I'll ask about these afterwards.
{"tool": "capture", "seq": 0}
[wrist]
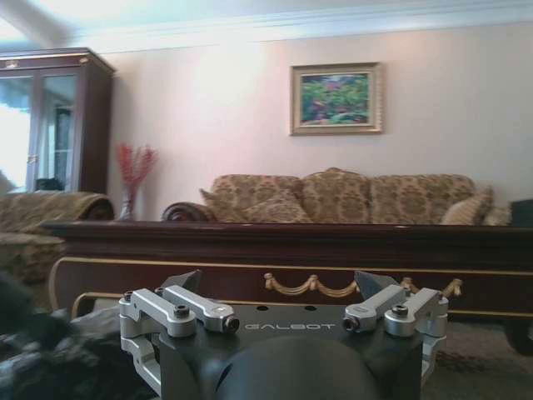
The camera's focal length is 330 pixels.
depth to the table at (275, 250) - 81 cm
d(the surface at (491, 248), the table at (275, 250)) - 49 cm
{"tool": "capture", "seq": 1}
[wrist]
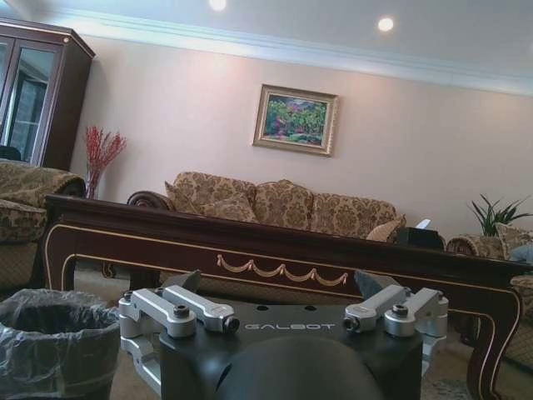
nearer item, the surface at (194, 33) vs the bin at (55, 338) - the bin at (55, 338)
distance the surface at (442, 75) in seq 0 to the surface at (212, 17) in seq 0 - 219 cm
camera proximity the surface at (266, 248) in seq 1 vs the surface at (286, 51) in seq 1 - the surface at (266, 248) in seq 1
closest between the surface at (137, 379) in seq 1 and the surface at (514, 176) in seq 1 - the surface at (137, 379) in seq 1
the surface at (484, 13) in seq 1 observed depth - 269 cm
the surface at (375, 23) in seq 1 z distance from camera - 299 cm
